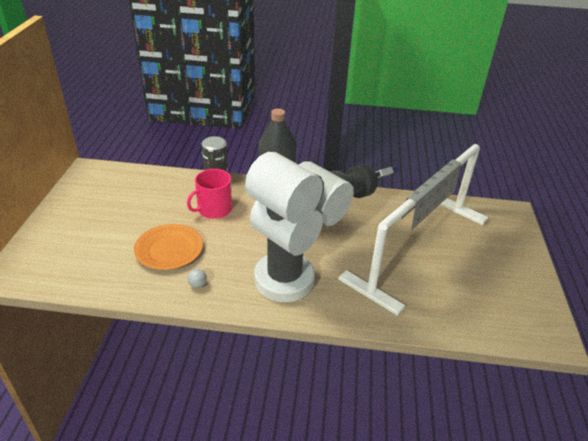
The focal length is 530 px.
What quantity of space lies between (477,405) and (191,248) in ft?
3.666

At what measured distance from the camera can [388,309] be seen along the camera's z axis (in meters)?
1.150

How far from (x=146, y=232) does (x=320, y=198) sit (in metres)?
0.491

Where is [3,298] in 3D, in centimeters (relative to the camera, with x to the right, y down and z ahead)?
(-63.1, 17.0, 114.8)

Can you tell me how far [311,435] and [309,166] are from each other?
3.069 feet

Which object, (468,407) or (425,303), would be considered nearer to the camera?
(425,303)

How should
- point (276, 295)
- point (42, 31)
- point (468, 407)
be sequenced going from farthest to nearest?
point (468, 407), point (42, 31), point (276, 295)

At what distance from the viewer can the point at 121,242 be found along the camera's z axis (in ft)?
4.237

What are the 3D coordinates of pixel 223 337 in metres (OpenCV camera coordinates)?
(-0.255, 0.427, 1.923)

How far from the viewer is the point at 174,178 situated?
4.934 ft

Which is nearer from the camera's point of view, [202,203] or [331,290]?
[331,290]

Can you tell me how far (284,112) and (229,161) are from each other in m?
1.672

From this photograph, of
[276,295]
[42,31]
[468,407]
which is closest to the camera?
[276,295]

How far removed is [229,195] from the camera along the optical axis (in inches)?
53.60

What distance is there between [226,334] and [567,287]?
1404 millimetres

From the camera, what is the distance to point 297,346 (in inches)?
74.95

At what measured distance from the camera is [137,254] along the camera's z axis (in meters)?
1.238

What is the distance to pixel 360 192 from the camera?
4.093ft

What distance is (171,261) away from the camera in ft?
4.070

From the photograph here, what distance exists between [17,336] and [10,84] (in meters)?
0.631

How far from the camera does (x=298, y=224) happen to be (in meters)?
1.029

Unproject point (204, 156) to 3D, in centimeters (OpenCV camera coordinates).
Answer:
(-24.3, -17.3, 143.8)

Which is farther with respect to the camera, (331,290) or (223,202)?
(223,202)
